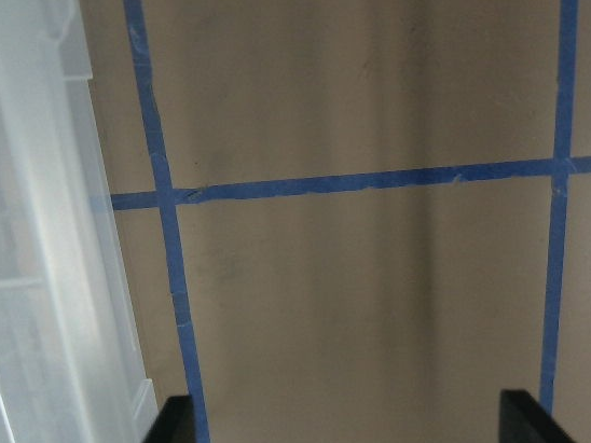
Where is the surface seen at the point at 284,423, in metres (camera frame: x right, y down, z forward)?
(-0.008, 0.140, 0.347)

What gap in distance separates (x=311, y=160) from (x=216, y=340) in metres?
0.134

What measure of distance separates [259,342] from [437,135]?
0.173 metres

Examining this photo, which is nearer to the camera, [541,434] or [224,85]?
[541,434]

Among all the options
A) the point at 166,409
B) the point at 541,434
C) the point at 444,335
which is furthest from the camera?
the point at 444,335

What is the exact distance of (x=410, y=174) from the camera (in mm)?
299

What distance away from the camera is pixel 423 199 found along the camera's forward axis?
30.4 cm

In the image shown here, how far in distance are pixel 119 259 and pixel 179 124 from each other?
0.091m

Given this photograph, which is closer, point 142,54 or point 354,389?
point 142,54

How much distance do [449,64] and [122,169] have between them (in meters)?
0.199

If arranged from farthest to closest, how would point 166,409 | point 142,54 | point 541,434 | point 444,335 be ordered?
point 444,335 > point 142,54 > point 166,409 > point 541,434

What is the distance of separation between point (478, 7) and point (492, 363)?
0.224 m

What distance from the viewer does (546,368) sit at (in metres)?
0.334

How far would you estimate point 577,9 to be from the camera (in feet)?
0.896

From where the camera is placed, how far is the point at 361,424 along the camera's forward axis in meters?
0.347

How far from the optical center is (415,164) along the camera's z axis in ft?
0.976

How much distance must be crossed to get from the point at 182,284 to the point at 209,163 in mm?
80

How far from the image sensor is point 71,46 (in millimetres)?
277

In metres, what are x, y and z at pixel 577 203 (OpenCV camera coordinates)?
(0.173, -0.011, 0.303)

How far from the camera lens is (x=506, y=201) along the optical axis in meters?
0.303

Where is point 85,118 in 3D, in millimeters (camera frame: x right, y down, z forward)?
(-118, -58, 286)

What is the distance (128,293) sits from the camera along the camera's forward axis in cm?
32.0
